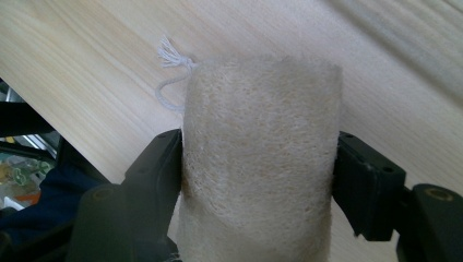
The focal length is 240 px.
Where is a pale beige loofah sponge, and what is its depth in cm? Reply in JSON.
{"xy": [260, 158], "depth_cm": 7.4}
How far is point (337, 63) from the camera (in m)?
0.117
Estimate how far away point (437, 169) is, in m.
0.114
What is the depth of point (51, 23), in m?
0.169
